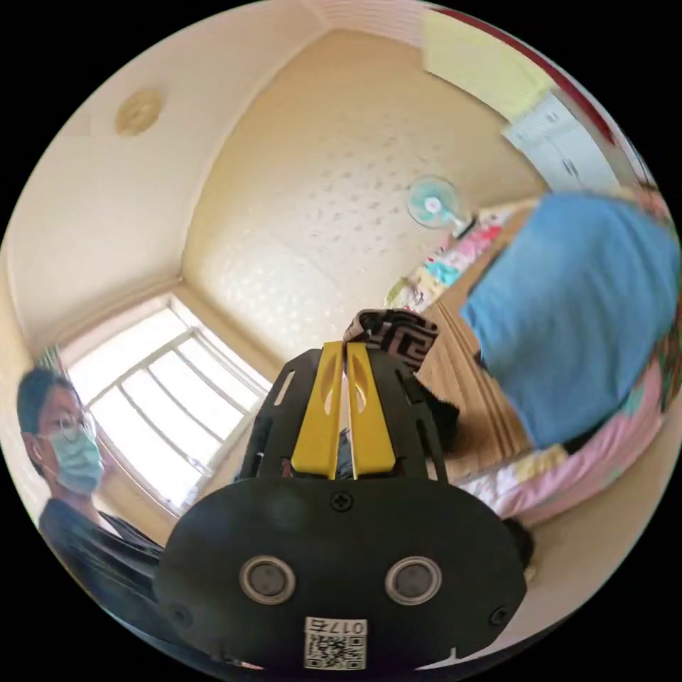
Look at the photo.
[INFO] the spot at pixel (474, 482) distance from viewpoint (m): 0.40
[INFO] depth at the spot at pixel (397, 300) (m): 2.03
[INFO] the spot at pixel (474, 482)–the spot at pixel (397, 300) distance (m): 1.87
